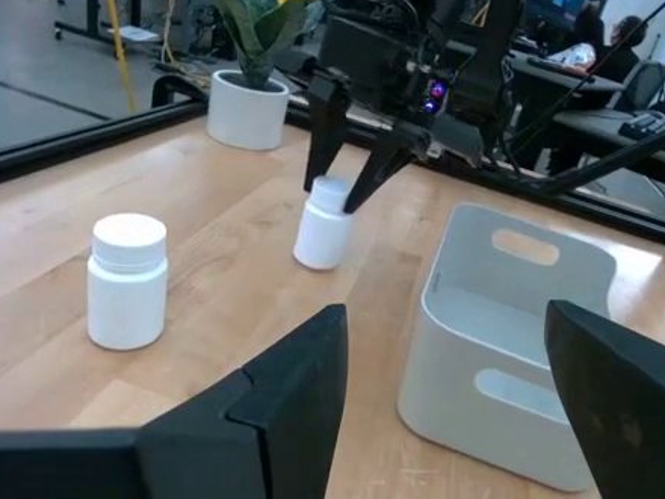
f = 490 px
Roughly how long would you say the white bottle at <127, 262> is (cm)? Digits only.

8.0

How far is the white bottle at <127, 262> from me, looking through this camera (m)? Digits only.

0.261

